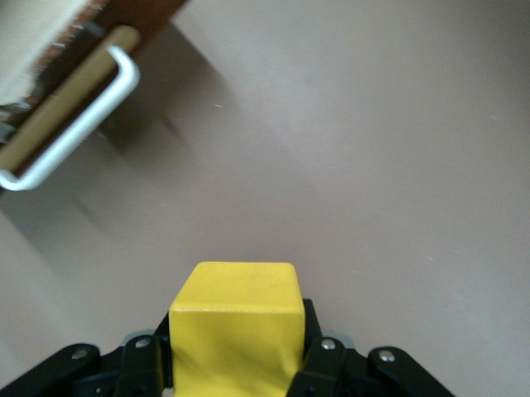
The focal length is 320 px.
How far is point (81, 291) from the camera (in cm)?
45.1
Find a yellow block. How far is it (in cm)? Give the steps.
Location: (238, 314)
Opposite edges: (170, 329), (304, 329)
Size in the image = 304 - 170 = 134 px
True size: about 4.8 cm
Depth = focal length * true size / size in the image = 320 * 4.8 / 134 = 11.5 cm
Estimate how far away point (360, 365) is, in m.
0.110
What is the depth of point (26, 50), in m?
0.312
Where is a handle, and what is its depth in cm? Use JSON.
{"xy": [122, 86], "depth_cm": 27.8}
